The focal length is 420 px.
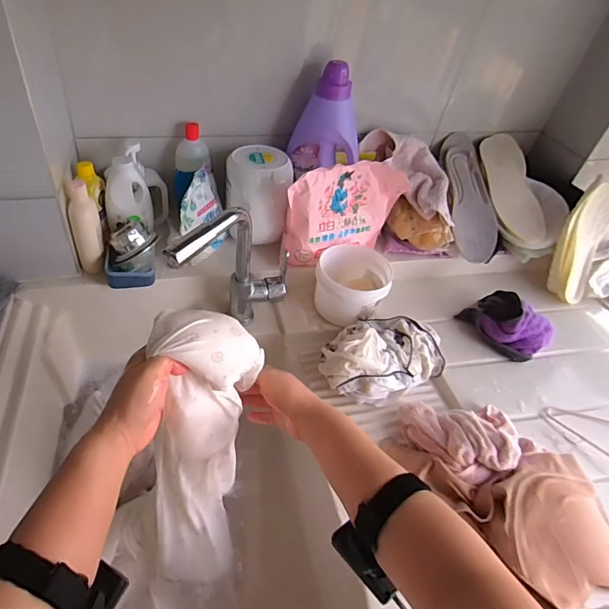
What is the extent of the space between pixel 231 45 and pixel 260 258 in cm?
44.7

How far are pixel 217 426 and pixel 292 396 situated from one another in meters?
0.092

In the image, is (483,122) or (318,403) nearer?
(318,403)

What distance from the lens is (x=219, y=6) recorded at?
75.9 centimetres

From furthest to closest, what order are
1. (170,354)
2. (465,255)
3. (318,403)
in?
(465,255)
(318,403)
(170,354)

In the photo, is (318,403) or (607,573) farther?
(607,573)

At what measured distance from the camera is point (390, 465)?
0.436 m

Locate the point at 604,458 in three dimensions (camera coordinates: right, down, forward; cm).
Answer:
(40.5, 20.6, 67.9)

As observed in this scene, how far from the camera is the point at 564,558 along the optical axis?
54.1 centimetres

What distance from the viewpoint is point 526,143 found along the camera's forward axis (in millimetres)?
994

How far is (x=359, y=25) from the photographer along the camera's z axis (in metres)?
1.579

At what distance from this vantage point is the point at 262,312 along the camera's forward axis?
0.774 meters

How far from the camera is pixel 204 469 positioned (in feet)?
1.698

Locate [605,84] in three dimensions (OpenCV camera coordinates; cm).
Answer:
(56.5, -42.8, 87.0)

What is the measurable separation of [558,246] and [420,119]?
0.801 m

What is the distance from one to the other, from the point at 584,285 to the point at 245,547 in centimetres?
80.4

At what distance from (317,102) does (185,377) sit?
55.4 centimetres

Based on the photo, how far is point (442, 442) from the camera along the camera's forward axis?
61.5 centimetres

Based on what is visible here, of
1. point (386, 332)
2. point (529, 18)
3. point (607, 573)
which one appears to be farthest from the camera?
point (529, 18)

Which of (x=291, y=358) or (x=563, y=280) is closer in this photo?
(x=291, y=358)

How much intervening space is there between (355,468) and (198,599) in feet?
1.129

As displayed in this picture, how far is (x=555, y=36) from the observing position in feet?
3.111

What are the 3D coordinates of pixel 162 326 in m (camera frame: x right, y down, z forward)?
(-0.144, 0.021, 0.410)
